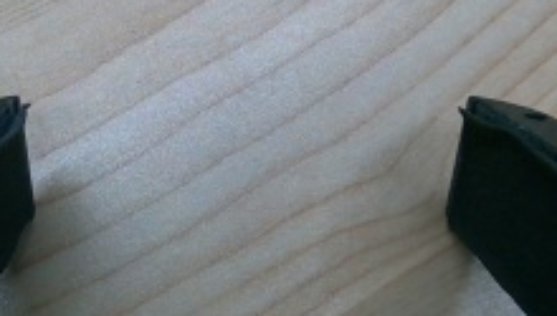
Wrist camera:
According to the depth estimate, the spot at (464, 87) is 119 millimetres from the camera.
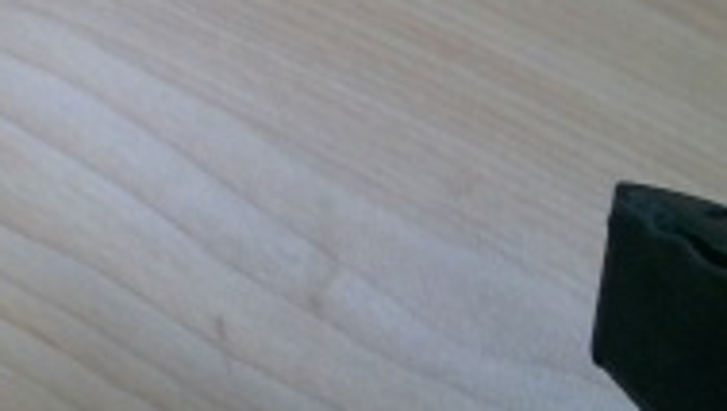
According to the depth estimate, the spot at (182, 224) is 152 millimetres from the camera.
